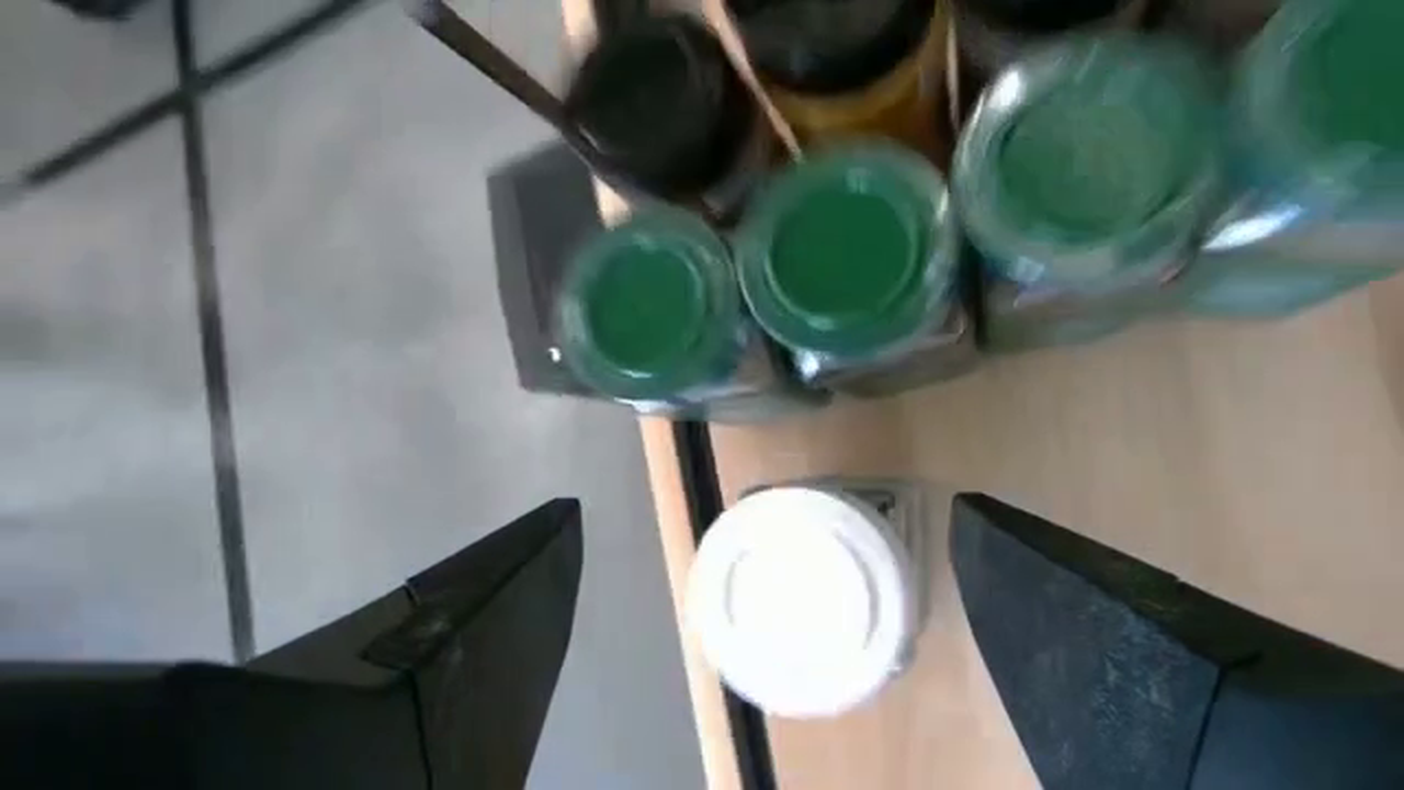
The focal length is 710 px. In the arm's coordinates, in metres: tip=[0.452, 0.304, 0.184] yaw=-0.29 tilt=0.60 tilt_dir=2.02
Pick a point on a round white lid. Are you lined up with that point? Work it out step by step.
Round white lid: pixel (801, 597)
Spot straight below the gripper: (829, 511)
Offset right in the picture ≈ -0.005 m
Offset up in the picture ≈ -0.017 m
Picture right, in the arm's axes = (cos(yaw), sin(yaw)) = (cos(-0.29), sin(-0.29)) = (0.958, -0.286)
Picture up, in the arm's axes = (-sin(yaw), cos(yaw)) = (0.286, 0.958)
Move = offset right · picture right + offset up · picture up = -0.005 · (0.958, -0.286) + (-0.017) · (0.286, 0.958) = (-0.010, -0.015) m
Goal = tip + move = (0.452, 0.304) + (-0.010, -0.015) = (0.442, 0.289) m
Length of the move = √((-0.010)² + (-0.015)²) = 0.018 m
Lined up (within 0.02 m)? 0.018 < 0.02, so yes
